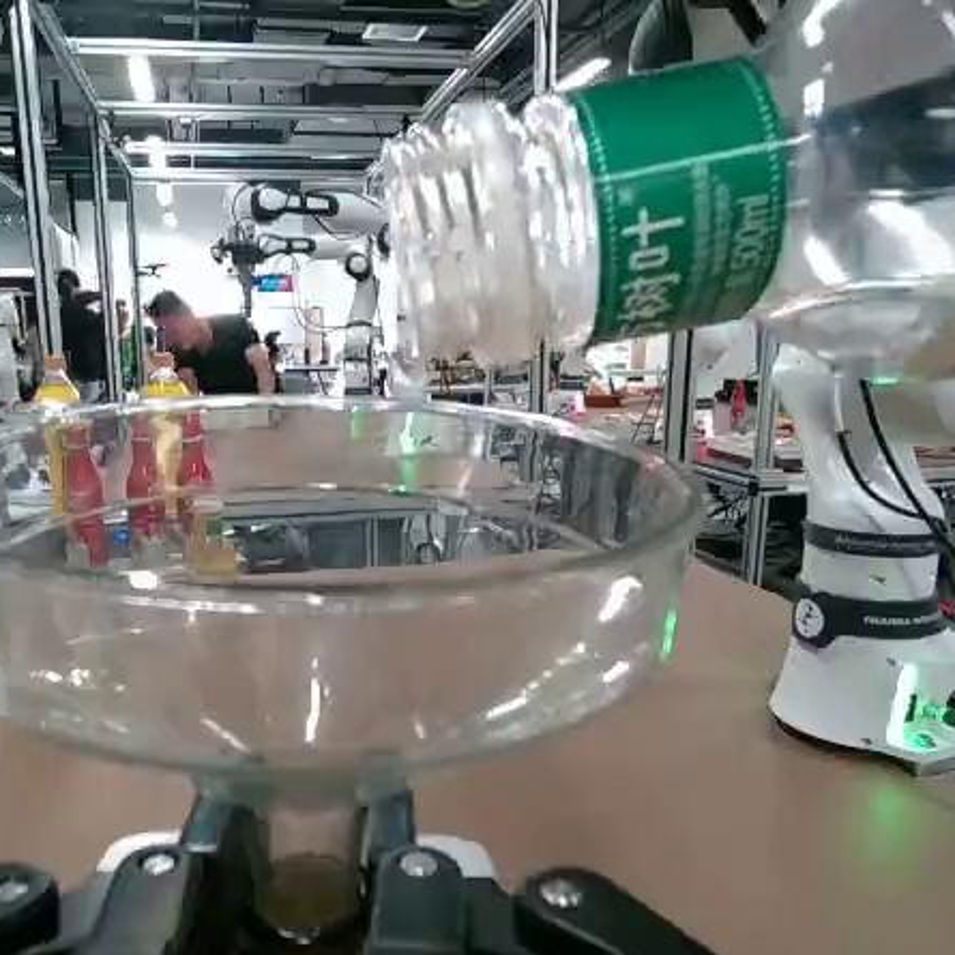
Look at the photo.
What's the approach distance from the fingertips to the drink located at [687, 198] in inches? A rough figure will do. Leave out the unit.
2
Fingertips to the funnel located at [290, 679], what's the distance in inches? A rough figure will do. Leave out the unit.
3
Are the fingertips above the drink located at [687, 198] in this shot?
no
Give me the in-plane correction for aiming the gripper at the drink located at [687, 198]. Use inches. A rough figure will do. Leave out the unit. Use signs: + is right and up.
[+3, +5]
